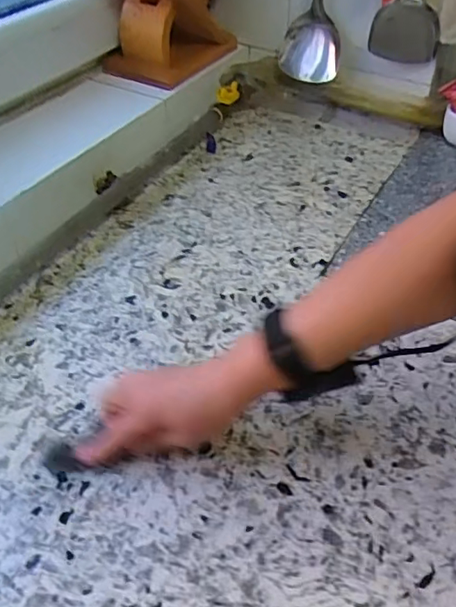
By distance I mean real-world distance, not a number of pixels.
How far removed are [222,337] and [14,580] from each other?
0.874 feet

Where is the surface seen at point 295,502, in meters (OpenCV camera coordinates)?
(0.052, 0.154, 0.414)

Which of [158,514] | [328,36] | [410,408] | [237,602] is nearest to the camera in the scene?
[237,602]

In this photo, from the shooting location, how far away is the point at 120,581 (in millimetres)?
378

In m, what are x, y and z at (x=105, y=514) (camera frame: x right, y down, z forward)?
(-0.092, 0.160, 0.413)

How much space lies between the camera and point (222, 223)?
2.226 feet

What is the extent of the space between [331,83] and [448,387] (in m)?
0.55

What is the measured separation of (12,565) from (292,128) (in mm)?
700

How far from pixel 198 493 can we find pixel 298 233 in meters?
0.35

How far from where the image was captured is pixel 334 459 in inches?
17.28

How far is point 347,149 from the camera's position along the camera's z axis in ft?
2.62

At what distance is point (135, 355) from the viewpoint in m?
0.53

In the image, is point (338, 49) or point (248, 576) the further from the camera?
point (338, 49)

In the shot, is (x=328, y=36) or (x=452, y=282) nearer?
(x=452, y=282)

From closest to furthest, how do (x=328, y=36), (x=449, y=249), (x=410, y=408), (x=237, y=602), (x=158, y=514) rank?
(x=449, y=249) → (x=237, y=602) → (x=158, y=514) → (x=410, y=408) → (x=328, y=36)

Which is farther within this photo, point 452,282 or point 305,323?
point 305,323

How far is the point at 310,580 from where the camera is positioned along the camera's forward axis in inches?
14.64

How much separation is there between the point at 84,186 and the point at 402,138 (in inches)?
19.15

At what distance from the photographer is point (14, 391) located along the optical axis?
501mm

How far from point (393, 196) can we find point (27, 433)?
0.52 meters

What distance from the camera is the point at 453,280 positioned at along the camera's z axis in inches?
13.26

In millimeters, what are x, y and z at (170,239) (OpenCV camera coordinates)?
(-67, -75, 655)

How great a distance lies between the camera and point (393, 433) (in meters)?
0.45
